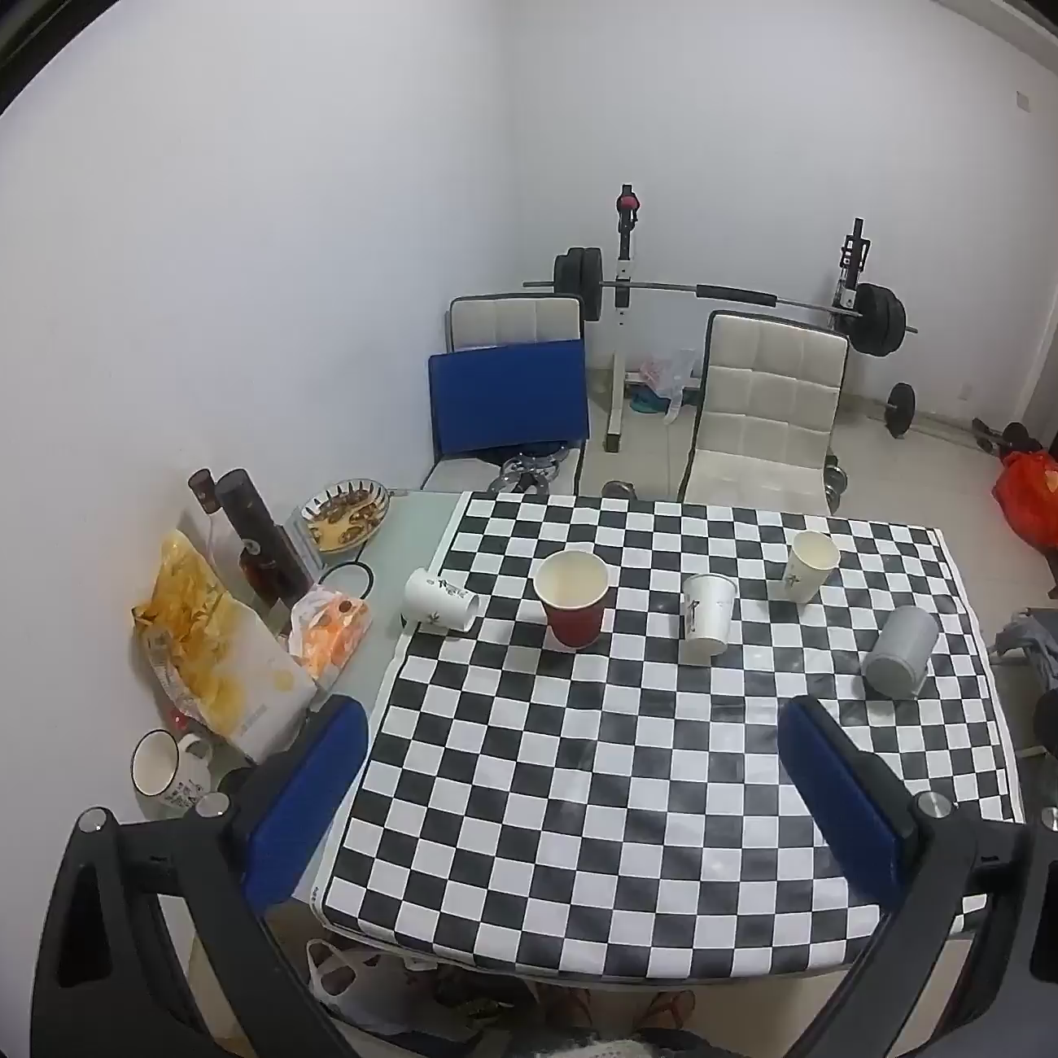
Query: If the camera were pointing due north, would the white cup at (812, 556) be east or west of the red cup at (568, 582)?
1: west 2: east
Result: 2
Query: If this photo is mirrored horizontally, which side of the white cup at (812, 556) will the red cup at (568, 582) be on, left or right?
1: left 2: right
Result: 2
